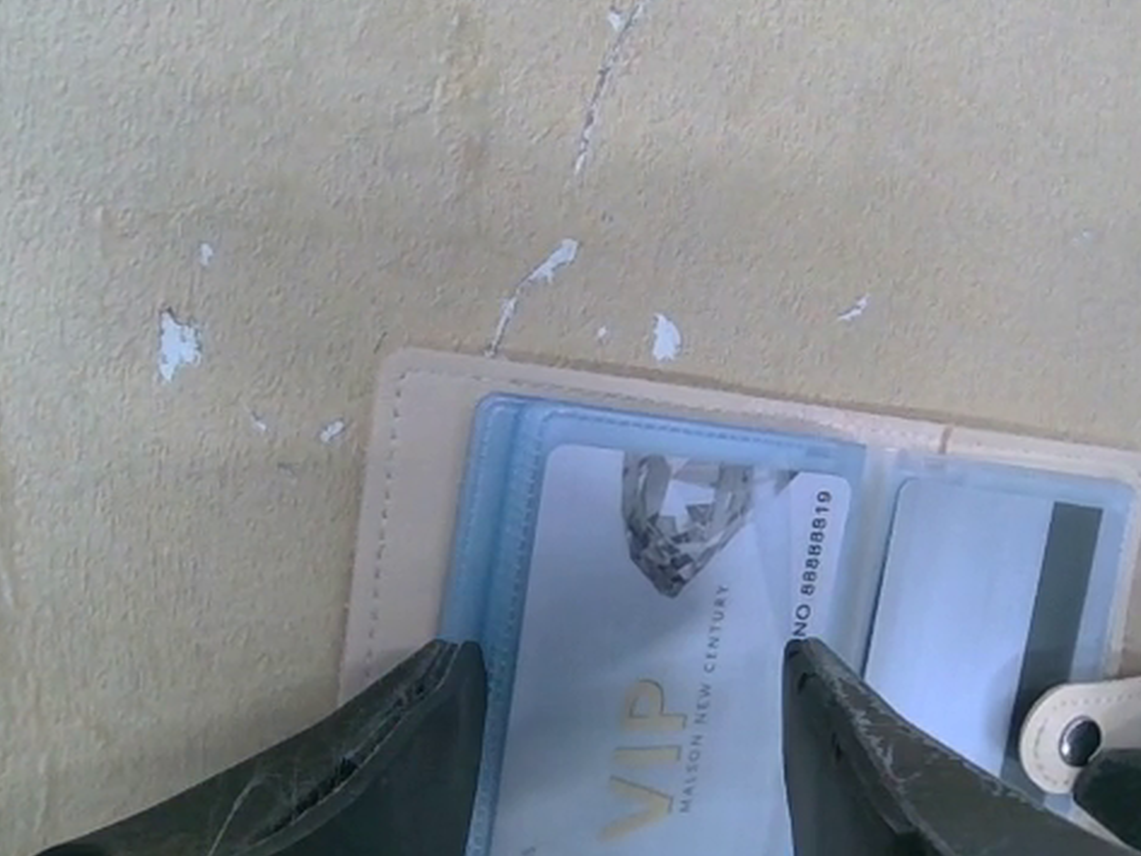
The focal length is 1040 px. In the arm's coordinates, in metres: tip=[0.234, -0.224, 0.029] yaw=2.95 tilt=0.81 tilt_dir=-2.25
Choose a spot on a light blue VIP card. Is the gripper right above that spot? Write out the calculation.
Light blue VIP card: at (657, 526)
Spot straight below the gripper: (583, 633)
Gap right in the image ≈ 0.012 m
Gap up in the image ≈ 0.016 m
Image right, in the arm's axes = (cos(yaw), sin(yaw)) = (cos(2.95), sin(2.95)) = (-0.982, 0.190)
Image up, in the arm's axes = (-sin(yaw), cos(yaw)) = (-0.190, -0.982)
Move = gap right × image right + gap up × image up = 0.012 × (-0.982, 0.190) + 0.016 × (-0.190, -0.982) = (-0.015, -0.013) m
New position = tip + move = (0.234, -0.224) + (-0.015, -0.013) = (0.219, -0.237) m
Length of the move = √((-0.015)² + (-0.013)²) = 0.01985 m
Lined up (within 0.02 m)? 0.01985 < 0.02, so yes
